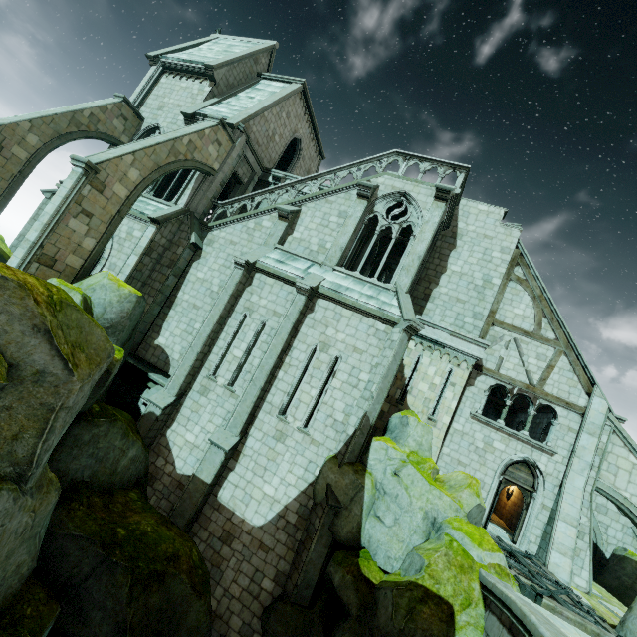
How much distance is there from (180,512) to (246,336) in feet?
21.2

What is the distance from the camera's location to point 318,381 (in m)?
12.0

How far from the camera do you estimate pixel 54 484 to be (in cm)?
688

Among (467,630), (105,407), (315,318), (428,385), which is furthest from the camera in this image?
(428,385)

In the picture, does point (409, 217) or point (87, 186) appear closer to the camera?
point (87, 186)

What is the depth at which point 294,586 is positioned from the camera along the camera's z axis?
9.66m

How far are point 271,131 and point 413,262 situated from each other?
1301 cm

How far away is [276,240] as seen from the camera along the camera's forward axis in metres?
14.9

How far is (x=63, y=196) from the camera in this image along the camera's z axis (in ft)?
36.5

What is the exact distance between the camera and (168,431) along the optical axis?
494 inches

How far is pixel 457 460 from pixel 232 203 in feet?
53.4

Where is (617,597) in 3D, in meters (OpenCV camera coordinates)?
(12.80, 11.95, 13.63)

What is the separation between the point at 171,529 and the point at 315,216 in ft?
43.7

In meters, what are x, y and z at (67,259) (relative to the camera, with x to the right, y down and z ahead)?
(-9.38, -2.21, 11.89)

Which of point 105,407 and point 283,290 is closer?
point 105,407

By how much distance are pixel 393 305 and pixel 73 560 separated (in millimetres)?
11767

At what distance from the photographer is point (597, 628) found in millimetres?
7727

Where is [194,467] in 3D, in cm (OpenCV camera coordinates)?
(-461, 553, 1184)

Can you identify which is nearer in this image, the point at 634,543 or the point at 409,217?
the point at 409,217

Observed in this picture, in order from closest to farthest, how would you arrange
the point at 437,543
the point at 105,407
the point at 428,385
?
the point at 437,543 → the point at 105,407 → the point at 428,385

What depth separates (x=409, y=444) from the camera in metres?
10.8

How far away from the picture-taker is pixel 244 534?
10.7m

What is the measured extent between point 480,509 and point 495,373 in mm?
6851
